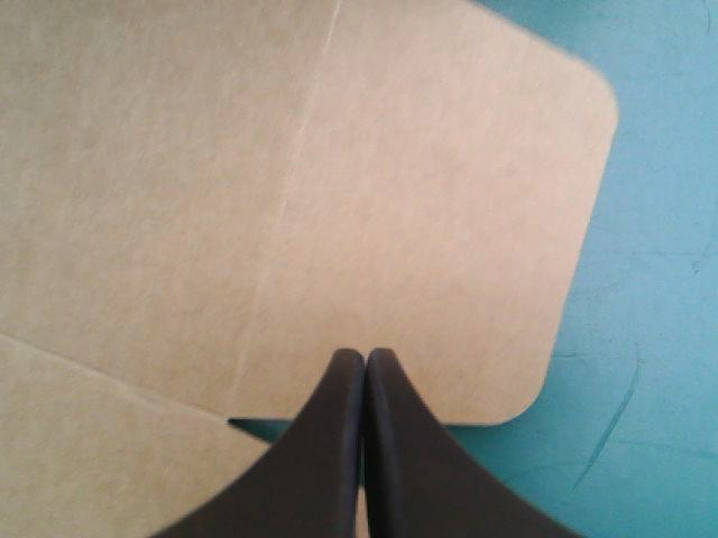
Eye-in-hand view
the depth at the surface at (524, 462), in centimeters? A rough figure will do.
19

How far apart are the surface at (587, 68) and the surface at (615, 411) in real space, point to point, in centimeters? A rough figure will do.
12

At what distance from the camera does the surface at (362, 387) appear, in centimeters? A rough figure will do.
10

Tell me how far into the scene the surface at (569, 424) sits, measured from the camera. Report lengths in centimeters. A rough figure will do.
18

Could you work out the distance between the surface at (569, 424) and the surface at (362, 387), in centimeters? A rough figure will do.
11

